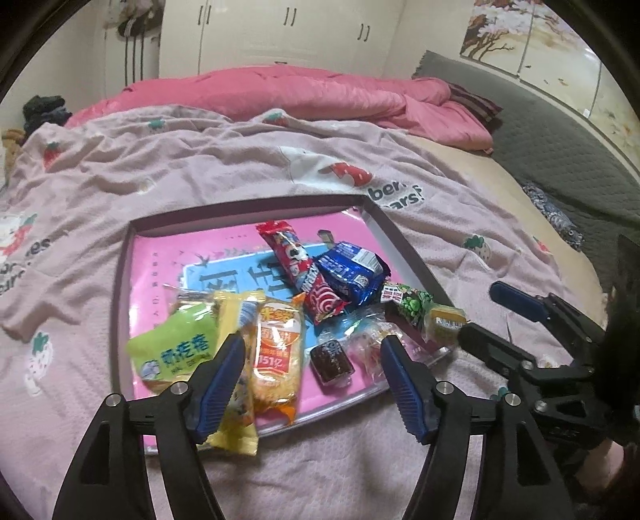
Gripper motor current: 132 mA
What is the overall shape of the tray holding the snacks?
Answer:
Roughly rectangular.
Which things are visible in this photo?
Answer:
A tray of packaged snacks, a bed with bedding, white cabinets, wall art and black gripper parts are visible.
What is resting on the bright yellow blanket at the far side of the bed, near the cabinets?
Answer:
The blanket there is pink, not yellow.
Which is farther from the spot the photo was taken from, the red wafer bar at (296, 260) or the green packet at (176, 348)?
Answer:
That would be the red wafer bar.
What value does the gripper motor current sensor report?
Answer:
132 mA.
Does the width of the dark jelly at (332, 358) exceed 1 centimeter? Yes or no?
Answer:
Yes
